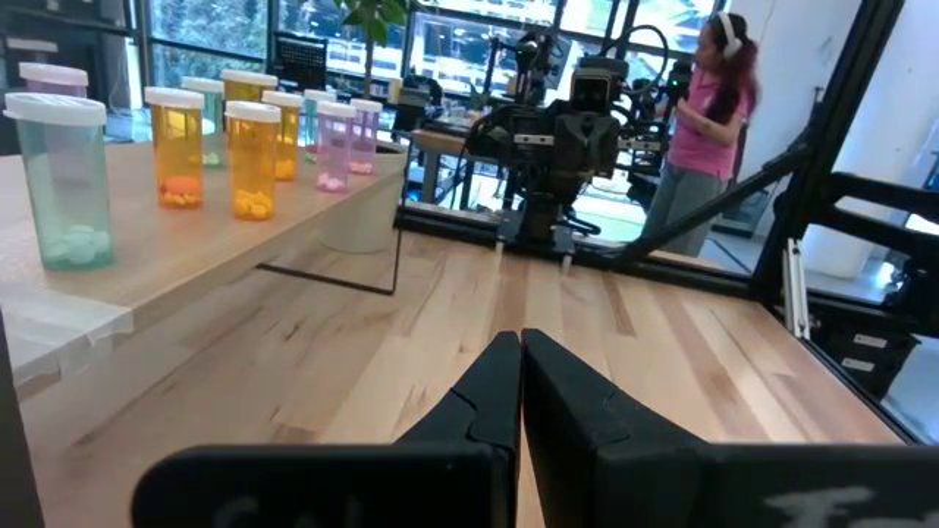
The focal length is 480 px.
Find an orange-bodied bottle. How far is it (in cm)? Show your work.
Location: (173, 103)
Edges: (174, 88), (174, 207)
Span in pixels = 207 − 88 = 119 px
Actual span ≈ 6.3 cm
Depth = focal length × actual span ÷ span in pixels = 480 × 6.3 ÷ 119 = 25.4 cm
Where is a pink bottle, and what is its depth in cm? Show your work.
Location: (333, 115)
Edges: (334, 191), (336, 103)
Span in pixels = √((336 − 334)² + (191 − 103)²) = 88 px
Actual span ≈ 6.2 cm
Depth = focal length × actual span ÷ span in pixels = 480 × 6.2 ÷ 88 = 33.8 cm
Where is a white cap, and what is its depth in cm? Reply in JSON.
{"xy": [50, 109], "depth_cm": 16.2}
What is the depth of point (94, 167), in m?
0.177
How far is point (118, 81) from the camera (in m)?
3.682
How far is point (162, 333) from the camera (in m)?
0.401
